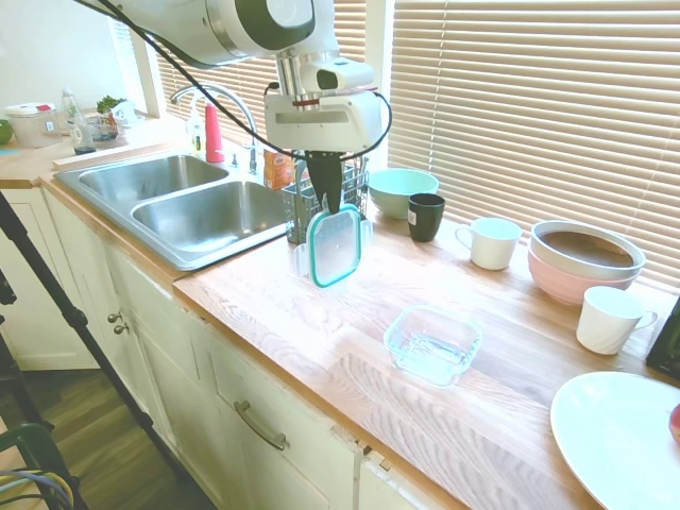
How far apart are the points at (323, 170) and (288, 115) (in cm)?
9.4
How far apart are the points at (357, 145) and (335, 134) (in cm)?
3.9
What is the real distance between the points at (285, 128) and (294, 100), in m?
0.058
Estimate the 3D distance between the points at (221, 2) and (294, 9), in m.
0.077
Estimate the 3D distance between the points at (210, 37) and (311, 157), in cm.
20.8
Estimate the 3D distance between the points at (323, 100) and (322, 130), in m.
0.046
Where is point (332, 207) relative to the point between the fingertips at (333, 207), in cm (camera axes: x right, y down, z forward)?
-0.1, 0.2, -1.6
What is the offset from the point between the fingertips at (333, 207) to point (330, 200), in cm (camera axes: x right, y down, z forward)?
-0.3, -0.9, -2.1
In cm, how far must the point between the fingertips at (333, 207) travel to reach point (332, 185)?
4.5
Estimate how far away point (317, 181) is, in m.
0.631
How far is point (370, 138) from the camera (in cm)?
52.9
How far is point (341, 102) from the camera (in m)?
0.525
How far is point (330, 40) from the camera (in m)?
0.525
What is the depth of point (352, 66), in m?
0.521
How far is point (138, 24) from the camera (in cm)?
45.8
